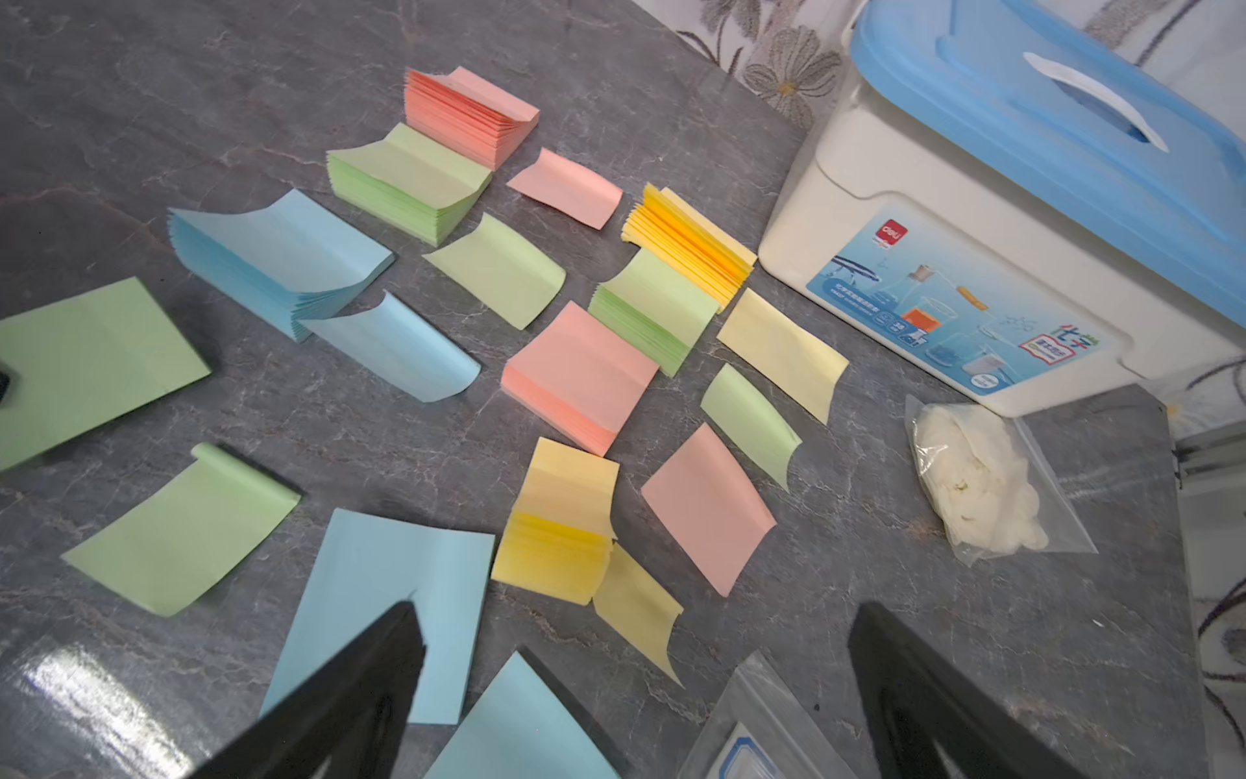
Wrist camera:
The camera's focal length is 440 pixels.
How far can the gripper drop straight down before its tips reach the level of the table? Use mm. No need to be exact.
roughly 170 millimetres
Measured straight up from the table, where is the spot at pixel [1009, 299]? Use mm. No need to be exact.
roughly 106 millimetres
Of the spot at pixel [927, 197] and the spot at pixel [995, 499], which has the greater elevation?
the spot at pixel [927, 197]
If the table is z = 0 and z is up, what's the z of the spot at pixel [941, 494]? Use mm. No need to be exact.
roughly 18 millimetres
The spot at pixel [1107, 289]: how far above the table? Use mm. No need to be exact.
roughly 143 millimetres
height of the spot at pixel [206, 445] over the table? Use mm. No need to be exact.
roughly 0 millimetres
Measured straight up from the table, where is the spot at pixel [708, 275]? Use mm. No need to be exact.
roughly 22 millimetres
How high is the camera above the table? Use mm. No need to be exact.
roughly 273 millimetres
